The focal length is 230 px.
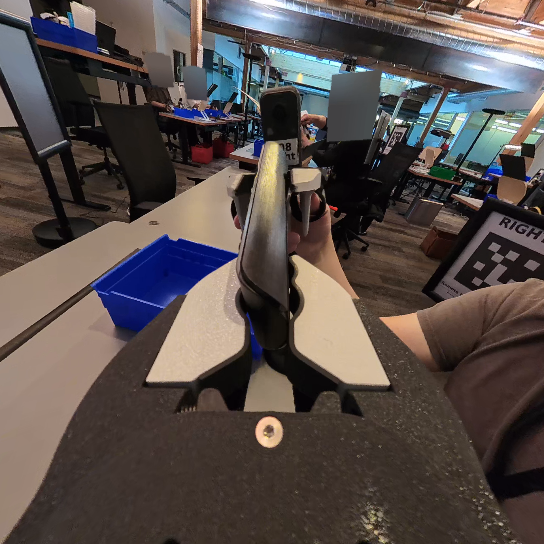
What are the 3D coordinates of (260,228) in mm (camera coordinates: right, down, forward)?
(-5, -19, 100)

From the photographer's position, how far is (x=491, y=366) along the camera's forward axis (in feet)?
1.018

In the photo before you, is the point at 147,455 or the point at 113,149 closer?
the point at 147,455

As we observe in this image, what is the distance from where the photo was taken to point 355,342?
0.075 meters

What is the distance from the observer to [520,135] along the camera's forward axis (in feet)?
15.016

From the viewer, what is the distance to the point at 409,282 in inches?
87.37

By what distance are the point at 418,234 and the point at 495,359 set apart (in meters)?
3.725

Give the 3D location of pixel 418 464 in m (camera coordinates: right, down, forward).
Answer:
(0.029, 0.038, 0.045)

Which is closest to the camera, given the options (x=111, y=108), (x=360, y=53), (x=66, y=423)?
(x=66, y=423)

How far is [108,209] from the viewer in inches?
86.16

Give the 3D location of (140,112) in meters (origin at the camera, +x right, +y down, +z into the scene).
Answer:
(-0.692, -0.843, 1.203)

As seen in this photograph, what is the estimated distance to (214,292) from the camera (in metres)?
0.096

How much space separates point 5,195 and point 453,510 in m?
3.270

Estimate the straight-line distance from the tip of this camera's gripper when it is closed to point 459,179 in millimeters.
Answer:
4949

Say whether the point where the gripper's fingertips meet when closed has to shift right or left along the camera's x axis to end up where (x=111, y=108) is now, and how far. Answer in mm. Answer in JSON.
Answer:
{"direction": "left", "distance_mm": 719}

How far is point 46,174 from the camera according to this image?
736 mm

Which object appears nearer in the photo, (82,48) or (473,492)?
(473,492)

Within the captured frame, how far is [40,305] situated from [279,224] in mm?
555

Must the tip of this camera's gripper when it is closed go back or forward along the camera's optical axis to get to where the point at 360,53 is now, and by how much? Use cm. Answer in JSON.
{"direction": "forward", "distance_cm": 447.4}

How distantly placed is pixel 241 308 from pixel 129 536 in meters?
0.067

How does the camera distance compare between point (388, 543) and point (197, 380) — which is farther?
point (197, 380)

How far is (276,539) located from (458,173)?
6418 millimetres

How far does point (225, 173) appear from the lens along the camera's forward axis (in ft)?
5.210

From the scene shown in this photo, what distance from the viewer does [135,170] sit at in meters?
1.148

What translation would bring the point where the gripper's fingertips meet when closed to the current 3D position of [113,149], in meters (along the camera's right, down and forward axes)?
(-0.723, -0.551, 0.900)

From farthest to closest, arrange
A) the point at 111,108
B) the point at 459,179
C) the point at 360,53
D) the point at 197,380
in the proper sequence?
the point at 360,53
the point at 459,179
the point at 111,108
the point at 197,380
